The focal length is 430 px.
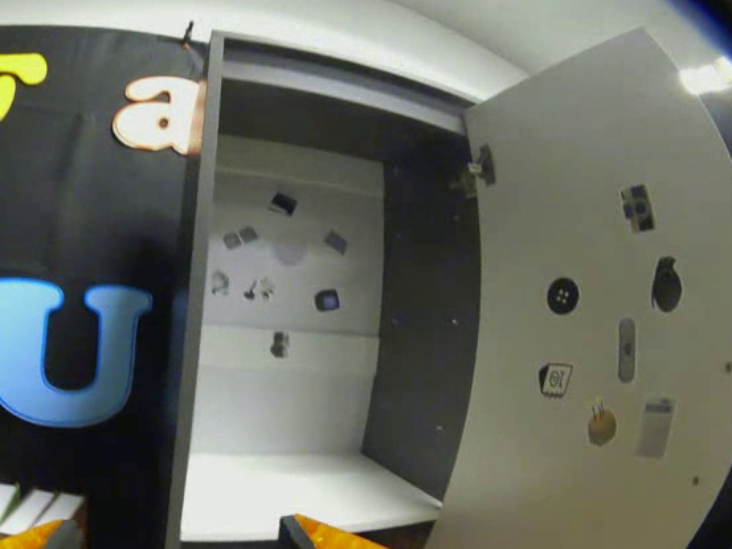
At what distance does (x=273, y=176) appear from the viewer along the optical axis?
2.407ft

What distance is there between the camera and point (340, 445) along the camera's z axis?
2.432 ft

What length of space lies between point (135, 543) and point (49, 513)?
36.0cm

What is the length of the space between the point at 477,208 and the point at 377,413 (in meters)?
0.427

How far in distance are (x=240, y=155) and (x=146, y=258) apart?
0.945 feet

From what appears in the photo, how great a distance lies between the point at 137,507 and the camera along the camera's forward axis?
2.079 feet

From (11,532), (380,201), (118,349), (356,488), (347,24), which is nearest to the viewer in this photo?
(11,532)

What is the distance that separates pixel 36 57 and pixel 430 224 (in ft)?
2.973

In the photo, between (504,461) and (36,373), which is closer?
(504,461)

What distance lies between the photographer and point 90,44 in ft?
2.291

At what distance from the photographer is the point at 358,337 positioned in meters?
0.774

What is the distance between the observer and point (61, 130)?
0.650 metres

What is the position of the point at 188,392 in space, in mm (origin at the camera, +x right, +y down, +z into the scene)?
(-155, 121, 342)

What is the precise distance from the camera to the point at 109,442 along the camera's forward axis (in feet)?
2.071

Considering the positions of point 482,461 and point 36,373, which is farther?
point 36,373

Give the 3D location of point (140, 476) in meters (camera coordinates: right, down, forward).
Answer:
(-0.408, 0.457, 0.653)

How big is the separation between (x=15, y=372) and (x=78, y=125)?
0.593 metres

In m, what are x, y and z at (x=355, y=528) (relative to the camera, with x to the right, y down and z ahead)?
(0.019, 0.328, 0.422)

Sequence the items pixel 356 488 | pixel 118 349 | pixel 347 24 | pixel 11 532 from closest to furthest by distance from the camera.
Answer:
1. pixel 11 532
2. pixel 356 488
3. pixel 118 349
4. pixel 347 24

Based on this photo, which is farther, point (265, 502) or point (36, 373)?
point (36, 373)

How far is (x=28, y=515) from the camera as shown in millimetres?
337

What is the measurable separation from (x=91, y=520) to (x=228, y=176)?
32.26 inches

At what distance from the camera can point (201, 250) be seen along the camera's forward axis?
0.362 m
